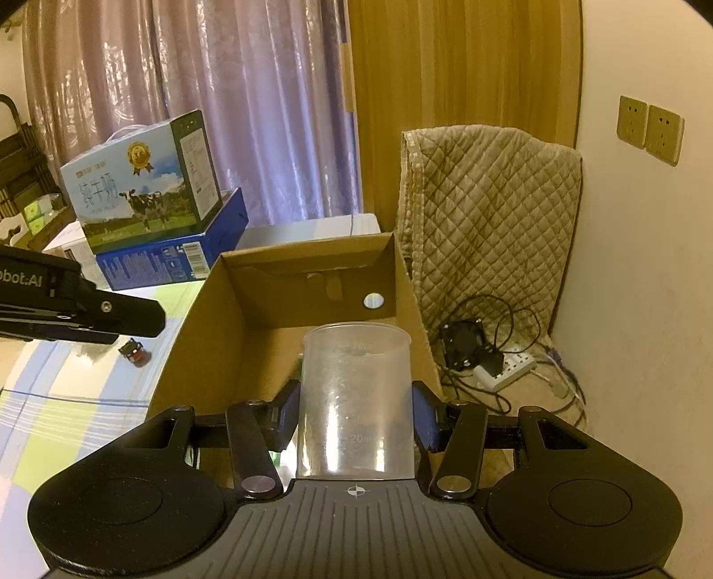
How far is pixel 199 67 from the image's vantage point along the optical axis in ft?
3.49

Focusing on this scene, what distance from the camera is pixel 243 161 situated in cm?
137.5

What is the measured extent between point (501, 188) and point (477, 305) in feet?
0.93

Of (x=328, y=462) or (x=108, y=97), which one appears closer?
(x=328, y=462)

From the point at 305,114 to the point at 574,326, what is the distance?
126.7cm

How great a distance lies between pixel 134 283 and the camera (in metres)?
0.56

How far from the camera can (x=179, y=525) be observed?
0.04 metres

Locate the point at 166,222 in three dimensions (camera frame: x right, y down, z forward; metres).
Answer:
(-0.318, -0.144, 0.488)

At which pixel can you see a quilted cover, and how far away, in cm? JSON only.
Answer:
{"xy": [491, 201], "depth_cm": 61.3}

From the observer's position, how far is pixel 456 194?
607 millimetres

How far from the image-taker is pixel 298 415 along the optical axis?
116mm

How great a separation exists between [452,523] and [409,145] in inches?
24.11

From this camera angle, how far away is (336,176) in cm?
140.7

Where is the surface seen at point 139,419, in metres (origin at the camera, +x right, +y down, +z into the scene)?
(-0.276, 0.143, 0.345)

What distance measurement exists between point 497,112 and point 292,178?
1064 mm

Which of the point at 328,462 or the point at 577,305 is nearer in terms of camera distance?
the point at 328,462

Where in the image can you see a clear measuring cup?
[356,377]

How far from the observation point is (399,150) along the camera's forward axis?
23.99 inches
